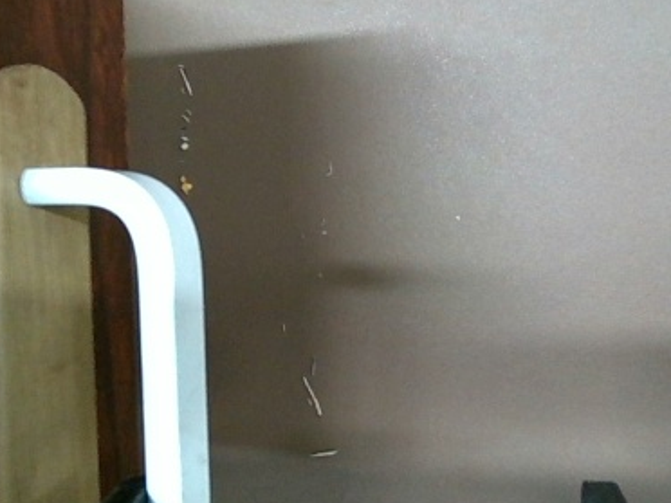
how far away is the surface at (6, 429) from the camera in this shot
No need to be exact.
In this image, the depth of the surface at (6, 429) is roughly 15 cm.

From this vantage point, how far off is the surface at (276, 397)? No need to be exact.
In this image, the depth of the surface at (276, 397) is roughly 30 cm.

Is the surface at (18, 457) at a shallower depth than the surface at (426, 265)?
yes

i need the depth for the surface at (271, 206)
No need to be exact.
The distance between the lens and the surface at (271, 206) is 29 cm.

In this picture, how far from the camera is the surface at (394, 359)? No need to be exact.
The surface at (394, 359) is at a depth of 28 cm.

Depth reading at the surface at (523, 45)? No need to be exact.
The surface at (523, 45) sits 25 cm from the camera.

